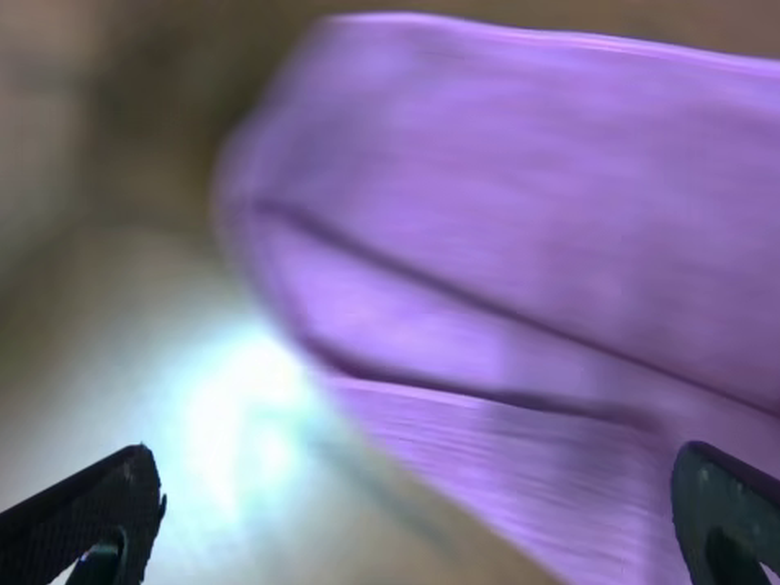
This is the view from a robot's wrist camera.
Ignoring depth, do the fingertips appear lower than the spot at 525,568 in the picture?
no
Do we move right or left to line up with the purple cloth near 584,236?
right
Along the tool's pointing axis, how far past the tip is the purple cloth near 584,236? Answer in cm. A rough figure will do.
12 centimetres
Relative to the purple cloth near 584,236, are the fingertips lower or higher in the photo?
lower
